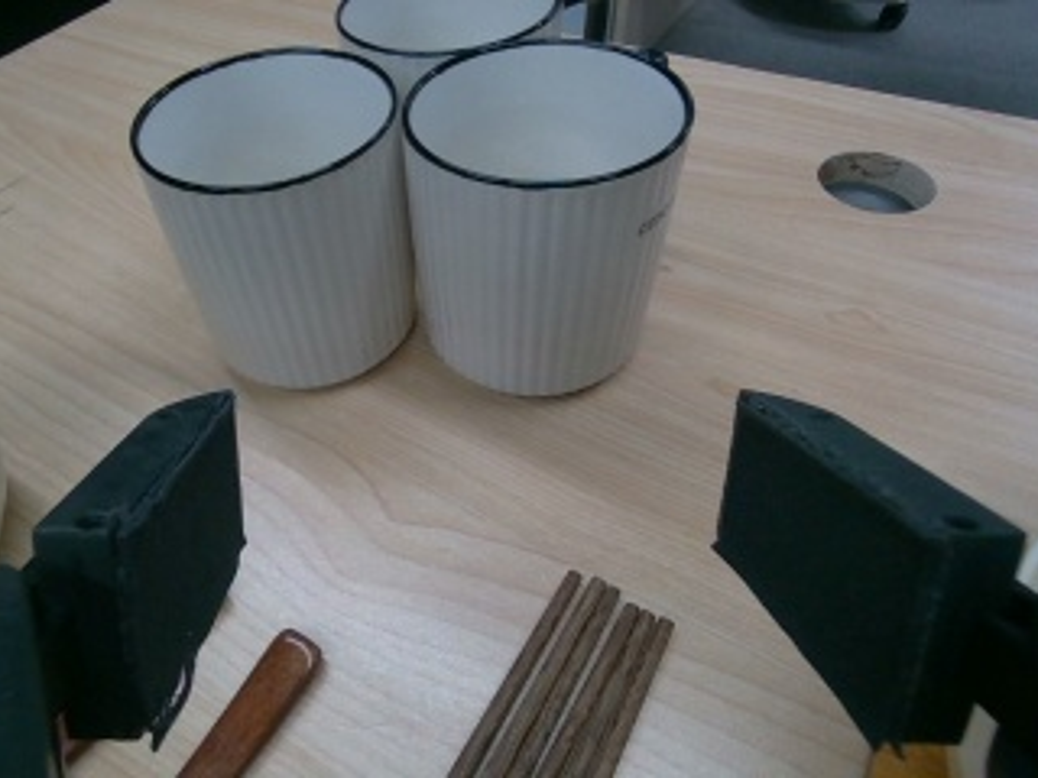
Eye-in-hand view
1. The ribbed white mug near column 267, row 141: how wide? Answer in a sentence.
Measured across, the ribbed white mug near column 267, row 141 comes to 7.8 cm.
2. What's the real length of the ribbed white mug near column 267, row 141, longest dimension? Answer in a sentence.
At its longest, the ribbed white mug near column 267, row 141 measures roughly 12.2 cm.
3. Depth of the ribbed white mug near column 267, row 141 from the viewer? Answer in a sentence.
The z-distance from the camera to the ribbed white mug near column 267, row 141 is 26.6 cm.
